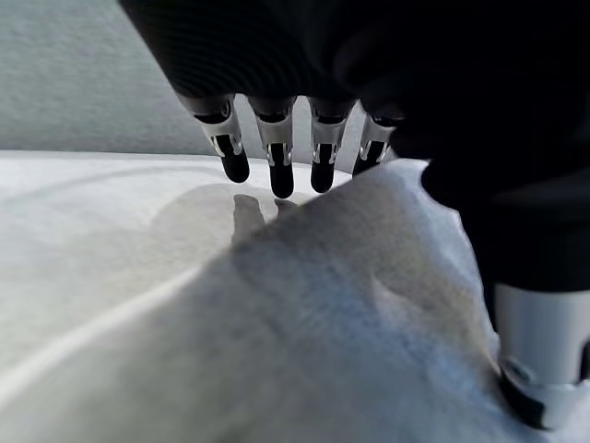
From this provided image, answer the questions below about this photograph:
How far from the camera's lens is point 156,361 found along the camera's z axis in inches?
3.03

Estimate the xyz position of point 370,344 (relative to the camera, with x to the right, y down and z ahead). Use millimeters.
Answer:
(22, 35, 95)

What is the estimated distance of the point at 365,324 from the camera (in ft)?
0.331

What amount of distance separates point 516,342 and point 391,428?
38mm

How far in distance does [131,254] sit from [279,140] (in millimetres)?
76

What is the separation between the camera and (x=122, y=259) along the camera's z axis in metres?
0.102

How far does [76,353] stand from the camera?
7.4 centimetres

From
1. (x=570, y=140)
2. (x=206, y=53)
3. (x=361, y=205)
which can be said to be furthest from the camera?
(x=361, y=205)

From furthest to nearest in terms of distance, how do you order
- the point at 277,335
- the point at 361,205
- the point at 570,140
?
1. the point at 361,205
2. the point at 277,335
3. the point at 570,140

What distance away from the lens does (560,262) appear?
57 mm

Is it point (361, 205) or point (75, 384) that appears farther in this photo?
point (361, 205)

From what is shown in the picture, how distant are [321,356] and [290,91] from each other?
77mm

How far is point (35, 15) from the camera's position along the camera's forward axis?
4.53 inches

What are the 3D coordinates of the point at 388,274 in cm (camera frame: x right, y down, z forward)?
(3.7, 1.6, 12.4)

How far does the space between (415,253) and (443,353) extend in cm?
5.1

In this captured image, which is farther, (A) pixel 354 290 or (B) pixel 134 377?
(A) pixel 354 290

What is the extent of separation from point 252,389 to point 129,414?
2.9 cm

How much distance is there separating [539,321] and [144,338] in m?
0.099

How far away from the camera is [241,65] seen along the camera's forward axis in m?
0.068

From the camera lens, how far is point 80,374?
71 mm

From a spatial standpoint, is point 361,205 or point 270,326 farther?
point 361,205

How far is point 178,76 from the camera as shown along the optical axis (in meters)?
0.077

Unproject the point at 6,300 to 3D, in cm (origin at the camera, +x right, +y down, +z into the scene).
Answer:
(-8.2, 1.7, 8.0)
